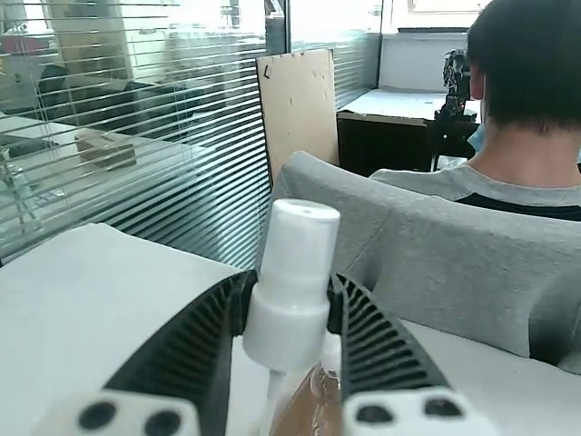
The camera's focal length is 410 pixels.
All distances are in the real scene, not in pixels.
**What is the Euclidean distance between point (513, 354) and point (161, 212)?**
0.813m

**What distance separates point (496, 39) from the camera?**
0.474m

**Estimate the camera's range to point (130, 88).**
0.881m

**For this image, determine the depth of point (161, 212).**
1.013m

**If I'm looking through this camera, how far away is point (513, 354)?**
0.489m

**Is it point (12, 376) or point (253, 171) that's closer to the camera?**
point (12, 376)

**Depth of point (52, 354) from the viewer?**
0.479m

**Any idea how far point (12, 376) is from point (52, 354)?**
0.044m

